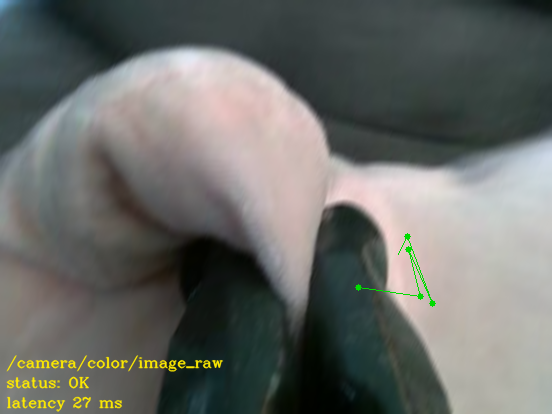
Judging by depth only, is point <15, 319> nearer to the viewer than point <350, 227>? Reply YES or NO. NO.
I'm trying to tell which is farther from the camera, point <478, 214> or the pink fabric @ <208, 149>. That's point <478, 214>.
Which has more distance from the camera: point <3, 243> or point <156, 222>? It's point <3, 243>.
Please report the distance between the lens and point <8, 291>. Estimated at 105 millimeters.
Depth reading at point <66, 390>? Around 98 millimeters.
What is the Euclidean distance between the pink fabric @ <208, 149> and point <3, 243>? My estimate is 66 millimeters.
